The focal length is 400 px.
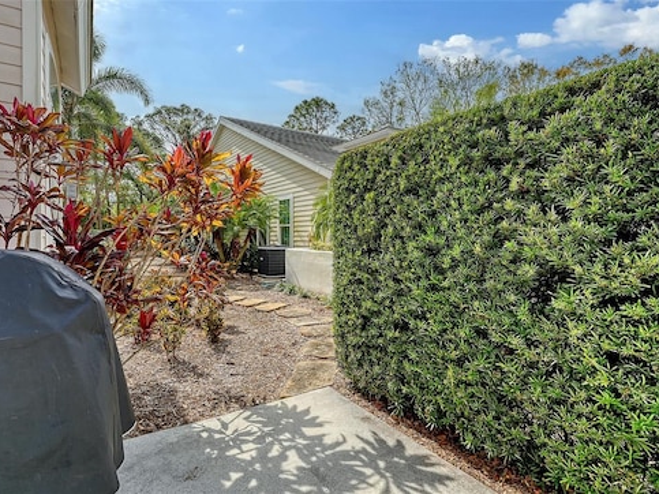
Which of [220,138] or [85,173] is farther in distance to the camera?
[220,138]

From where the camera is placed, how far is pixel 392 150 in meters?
3.35

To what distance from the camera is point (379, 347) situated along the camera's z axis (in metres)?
3.53

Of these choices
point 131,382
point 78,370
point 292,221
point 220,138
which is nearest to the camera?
point 78,370

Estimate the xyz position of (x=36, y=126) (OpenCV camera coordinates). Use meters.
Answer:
(-1.98, -0.82, 2.66)

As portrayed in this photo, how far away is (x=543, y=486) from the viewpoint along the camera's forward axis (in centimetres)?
240

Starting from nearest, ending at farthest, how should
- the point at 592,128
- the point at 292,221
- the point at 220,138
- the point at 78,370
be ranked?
the point at 78,370 < the point at 592,128 < the point at 292,221 < the point at 220,138

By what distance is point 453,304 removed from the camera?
9.04 ft

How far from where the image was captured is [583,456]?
2.08m

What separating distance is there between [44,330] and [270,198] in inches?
458

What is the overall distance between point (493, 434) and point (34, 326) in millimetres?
2565

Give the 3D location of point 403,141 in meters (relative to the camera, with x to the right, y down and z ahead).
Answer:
(0.60, -0.86, 3.25)

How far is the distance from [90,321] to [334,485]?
6.31 ft

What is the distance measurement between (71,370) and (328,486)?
1.89 m

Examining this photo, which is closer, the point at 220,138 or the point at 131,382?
the point at 131,382

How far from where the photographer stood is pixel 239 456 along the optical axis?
112 inches

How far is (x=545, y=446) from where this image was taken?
90.4 inches

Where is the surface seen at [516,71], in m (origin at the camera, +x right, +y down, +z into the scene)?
(7.85, -7.39, 16.91)

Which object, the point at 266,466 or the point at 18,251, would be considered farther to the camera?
the point at 266,466

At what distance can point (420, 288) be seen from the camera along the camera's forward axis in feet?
9.84

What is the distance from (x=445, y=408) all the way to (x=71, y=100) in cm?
2214

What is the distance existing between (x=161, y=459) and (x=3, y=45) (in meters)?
3.98

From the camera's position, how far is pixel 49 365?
1.19 meters
